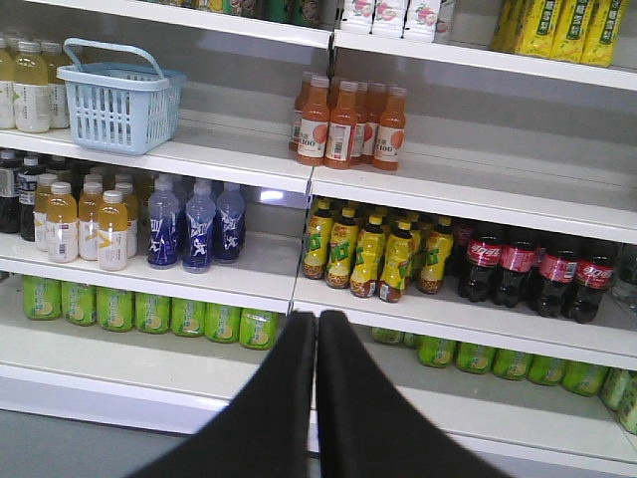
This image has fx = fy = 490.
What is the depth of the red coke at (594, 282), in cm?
121.1
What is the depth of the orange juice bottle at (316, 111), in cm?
108.3
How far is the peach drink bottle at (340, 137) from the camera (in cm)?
108.6
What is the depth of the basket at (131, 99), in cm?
105.5
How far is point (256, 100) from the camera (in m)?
1.336
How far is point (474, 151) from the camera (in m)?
1.343
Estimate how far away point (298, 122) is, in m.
1.241
